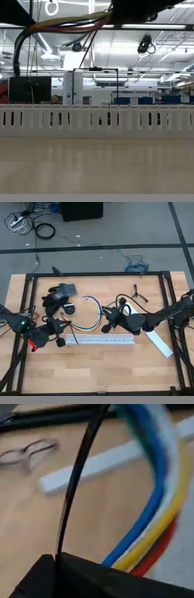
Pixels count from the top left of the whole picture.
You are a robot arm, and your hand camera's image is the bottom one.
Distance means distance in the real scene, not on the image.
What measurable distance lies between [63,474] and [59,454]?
0.276 feet

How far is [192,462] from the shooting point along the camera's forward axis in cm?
49.1

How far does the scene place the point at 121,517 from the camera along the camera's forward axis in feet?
1.37

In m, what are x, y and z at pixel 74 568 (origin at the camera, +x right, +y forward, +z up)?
(-0.006, 0.080, -0.019)

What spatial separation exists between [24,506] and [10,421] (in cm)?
36.3

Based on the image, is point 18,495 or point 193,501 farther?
point 18,495

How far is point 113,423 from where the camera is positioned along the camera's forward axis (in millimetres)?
649

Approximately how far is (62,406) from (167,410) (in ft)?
0.89

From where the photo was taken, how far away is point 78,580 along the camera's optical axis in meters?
0.08

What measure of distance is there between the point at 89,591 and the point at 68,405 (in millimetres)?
741

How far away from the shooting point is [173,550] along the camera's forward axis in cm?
36.2

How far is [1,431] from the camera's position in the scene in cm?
72.8

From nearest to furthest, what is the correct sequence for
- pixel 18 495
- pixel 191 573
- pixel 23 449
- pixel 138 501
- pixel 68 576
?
pixel 68 576 → pixel 191 573 → pixel 138 501 → pixel 18 495 → pixel 23 449

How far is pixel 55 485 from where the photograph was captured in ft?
1.62

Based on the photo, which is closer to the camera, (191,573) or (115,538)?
(191,573)

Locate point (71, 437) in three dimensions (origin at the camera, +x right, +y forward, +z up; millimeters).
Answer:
(-60, 635, 142)

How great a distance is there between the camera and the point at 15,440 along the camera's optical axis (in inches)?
26.73

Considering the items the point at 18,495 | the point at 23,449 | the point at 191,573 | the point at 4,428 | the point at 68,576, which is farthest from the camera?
the point at 4,428

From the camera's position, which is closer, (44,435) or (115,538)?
(115,538)

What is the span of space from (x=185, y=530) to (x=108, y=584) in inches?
13.18

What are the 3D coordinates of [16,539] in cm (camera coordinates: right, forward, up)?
(-12.3, 41.1, -5.9)

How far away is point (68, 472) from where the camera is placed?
20.52 inches
